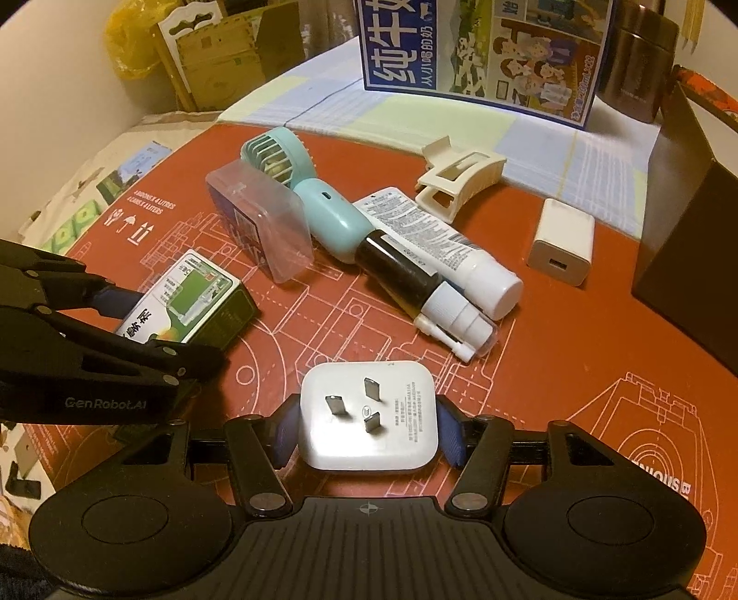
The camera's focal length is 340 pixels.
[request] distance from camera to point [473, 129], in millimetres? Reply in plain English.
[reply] The depth is 304 mm.
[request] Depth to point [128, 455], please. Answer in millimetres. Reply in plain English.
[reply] I'd say 64 mm.
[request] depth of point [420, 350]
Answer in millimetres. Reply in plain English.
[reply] About 186 mm.
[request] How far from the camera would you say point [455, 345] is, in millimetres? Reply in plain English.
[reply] Looks like 177 mm.
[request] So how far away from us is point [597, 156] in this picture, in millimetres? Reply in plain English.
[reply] Looks like 278 mm.
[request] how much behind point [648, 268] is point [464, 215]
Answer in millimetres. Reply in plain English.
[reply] I'd say 72 mm.
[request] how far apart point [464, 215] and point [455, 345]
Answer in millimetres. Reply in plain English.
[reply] It comes to 113 mm.
